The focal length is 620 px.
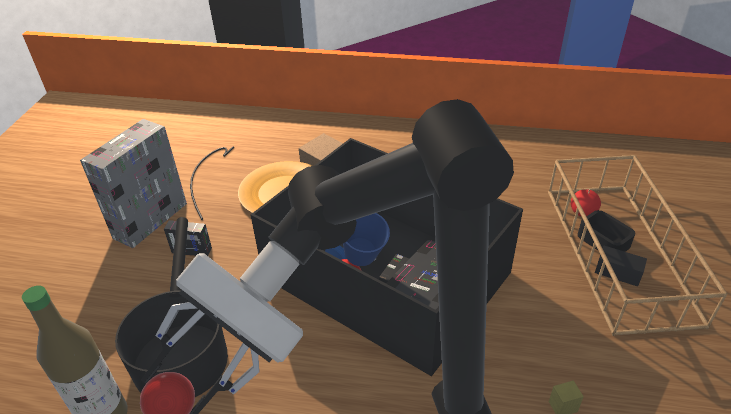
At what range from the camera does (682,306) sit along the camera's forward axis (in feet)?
3.80

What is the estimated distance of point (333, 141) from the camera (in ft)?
4.99

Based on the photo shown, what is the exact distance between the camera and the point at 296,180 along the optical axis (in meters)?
0.77

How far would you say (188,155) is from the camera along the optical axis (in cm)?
156.7

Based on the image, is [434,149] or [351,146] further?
[351,146]

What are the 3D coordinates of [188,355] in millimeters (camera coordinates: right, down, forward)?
(-316, 265, 1098)

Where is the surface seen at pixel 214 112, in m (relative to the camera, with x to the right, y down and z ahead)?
(-0.419, -0.262, 1.718)

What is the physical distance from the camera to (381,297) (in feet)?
3.33

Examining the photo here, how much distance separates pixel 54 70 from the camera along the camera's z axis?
70.09 inches

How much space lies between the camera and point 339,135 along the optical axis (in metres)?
1.62

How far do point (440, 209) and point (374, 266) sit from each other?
662mm

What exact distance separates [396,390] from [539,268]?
1.338ft

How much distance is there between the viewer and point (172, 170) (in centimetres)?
134.6

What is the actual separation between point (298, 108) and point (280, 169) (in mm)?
288

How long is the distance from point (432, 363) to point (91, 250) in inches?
30.31

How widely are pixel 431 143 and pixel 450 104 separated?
0.05 metres

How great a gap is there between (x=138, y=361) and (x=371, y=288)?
44.1cm

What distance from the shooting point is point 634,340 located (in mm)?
1101

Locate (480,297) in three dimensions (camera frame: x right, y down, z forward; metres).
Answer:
(0.129, 0.102, 0.688)
